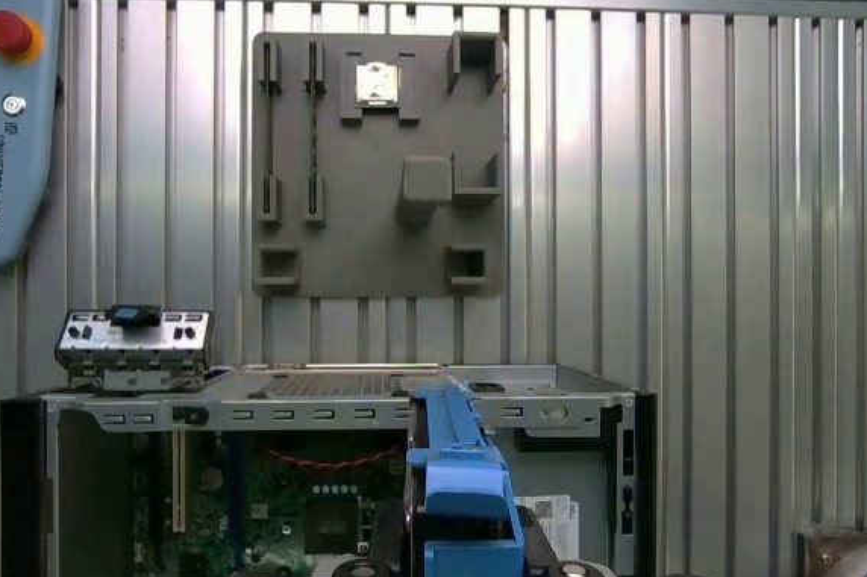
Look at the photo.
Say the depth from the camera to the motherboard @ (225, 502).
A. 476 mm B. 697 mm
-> A
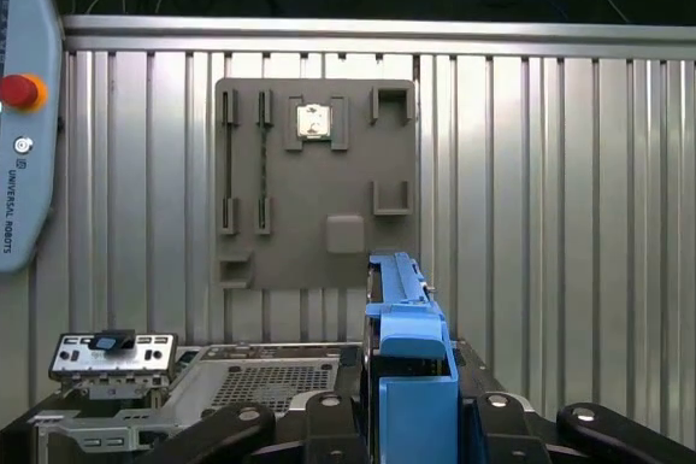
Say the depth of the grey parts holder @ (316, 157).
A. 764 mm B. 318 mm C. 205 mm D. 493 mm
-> D
